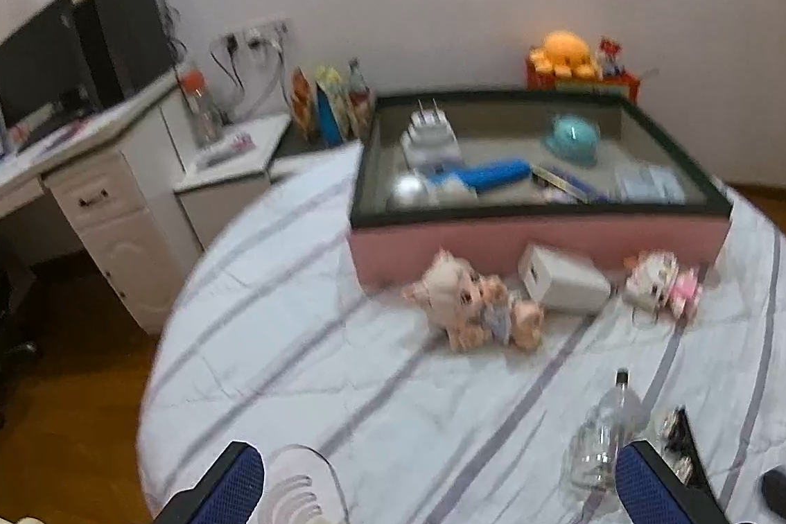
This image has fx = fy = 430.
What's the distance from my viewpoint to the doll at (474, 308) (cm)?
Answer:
24.3 cm.
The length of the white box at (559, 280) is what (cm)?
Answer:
6.1 cm.
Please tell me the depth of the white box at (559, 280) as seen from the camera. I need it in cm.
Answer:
24.5 cm.
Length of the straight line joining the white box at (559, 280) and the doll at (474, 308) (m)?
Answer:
0.054 m.
